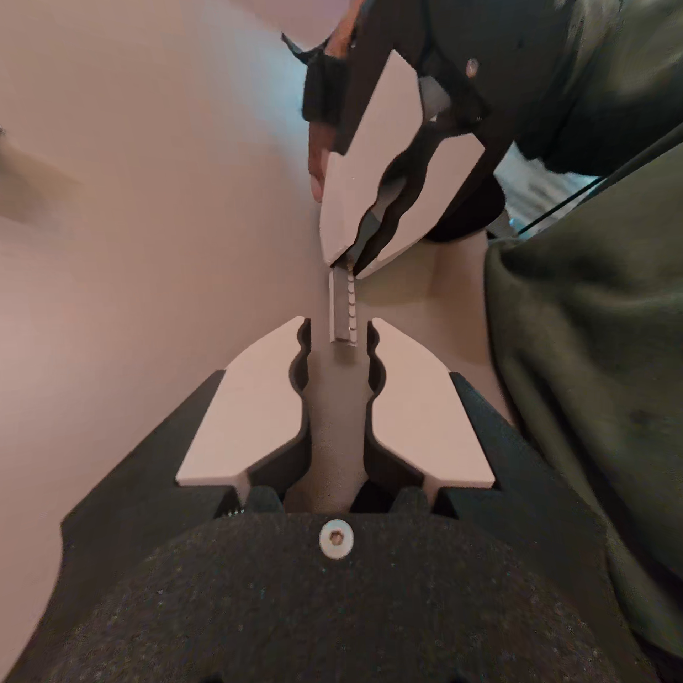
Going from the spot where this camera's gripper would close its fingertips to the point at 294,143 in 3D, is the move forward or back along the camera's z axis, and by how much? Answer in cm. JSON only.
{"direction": "forward", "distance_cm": 8.2}

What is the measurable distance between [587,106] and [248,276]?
374mm

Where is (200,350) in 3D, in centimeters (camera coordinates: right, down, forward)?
(-7.0, 0.4, 14.2)

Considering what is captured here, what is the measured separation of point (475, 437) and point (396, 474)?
0.89 inches

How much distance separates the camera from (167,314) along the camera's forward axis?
141mm

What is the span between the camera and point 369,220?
0.224m

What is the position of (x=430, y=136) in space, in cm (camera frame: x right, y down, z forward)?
(4.4, -10.2, 14.3)

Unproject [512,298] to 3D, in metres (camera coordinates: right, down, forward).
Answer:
(0.148, -0.037, 0.249)

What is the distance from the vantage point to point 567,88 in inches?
10.89

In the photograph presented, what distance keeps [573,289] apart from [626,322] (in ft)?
0.153

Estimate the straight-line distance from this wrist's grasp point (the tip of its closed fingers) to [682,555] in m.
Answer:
0.235

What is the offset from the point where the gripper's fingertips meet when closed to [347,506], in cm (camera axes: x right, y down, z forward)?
(0.4, 9.5, 0.5)

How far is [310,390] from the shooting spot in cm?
16.2

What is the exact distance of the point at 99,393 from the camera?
118mm

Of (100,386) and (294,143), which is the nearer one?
(100,386)

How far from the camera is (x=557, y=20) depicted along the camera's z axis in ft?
0.396

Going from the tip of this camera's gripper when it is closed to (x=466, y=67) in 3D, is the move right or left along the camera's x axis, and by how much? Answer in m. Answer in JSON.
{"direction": "right", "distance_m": 0.054}

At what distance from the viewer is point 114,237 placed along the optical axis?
0.142m

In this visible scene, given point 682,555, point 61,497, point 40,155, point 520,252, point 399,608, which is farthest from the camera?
point 520,252

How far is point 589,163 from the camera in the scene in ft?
1.035

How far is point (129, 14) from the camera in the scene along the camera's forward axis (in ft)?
0.637

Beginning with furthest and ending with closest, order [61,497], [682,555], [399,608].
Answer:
[682,555] → [61,497] → [399,608]

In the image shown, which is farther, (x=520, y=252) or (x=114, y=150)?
(x=520, y=252)

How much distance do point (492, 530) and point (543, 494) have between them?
16 millimetres

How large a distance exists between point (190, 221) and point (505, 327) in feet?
0.795

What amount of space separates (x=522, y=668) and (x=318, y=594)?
28 mm

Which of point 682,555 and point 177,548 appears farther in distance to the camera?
point 682,555
